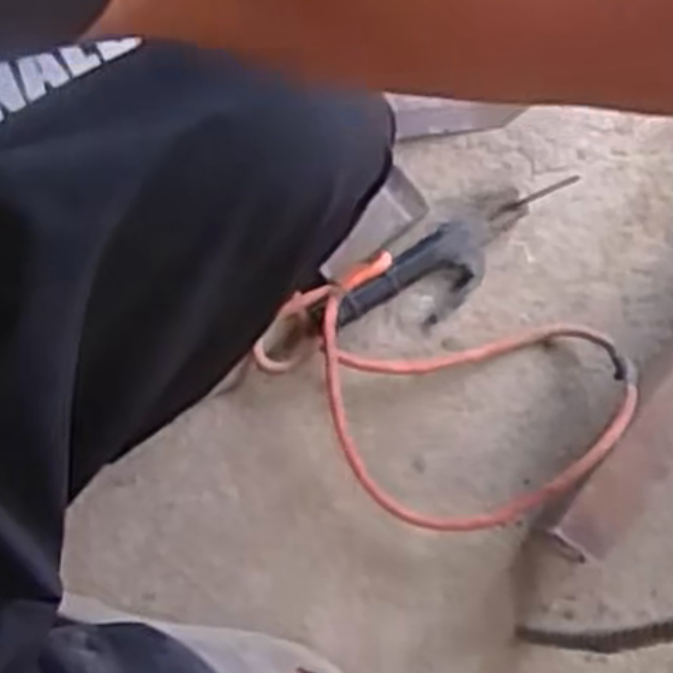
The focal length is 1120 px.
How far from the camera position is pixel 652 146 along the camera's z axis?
901 mm

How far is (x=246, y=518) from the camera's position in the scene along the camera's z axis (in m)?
0.871

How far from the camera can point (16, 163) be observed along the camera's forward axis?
0.476 meters

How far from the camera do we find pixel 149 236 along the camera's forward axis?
501mm

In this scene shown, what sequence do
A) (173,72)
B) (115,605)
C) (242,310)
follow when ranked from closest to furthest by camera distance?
1. (173,72)
2. (242,310)
3. (115,605)

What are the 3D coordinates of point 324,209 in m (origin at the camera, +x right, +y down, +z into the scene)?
(-0.005, -0.058, 0.511)

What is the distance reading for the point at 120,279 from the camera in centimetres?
51.8

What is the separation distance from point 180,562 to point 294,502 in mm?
96

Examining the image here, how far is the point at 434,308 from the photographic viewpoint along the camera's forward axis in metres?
0.899

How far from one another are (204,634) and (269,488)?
0.114 metres

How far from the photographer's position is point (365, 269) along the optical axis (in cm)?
86.2

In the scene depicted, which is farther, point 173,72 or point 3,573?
point 3,573

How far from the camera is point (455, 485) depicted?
0.872 metres

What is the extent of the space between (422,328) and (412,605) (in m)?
0.214

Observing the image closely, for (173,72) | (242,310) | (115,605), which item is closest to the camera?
(173,72)

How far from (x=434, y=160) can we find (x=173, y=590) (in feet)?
1.288

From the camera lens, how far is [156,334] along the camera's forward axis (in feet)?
1.779

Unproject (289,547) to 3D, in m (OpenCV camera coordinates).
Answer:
(-0.035, 0.160, 0.871)

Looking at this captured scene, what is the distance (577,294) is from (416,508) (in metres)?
0.215

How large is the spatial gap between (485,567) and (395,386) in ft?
0.508

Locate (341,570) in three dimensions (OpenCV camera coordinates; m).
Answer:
(0.005, 0.178, 0.872)

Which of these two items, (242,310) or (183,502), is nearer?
(242,310)
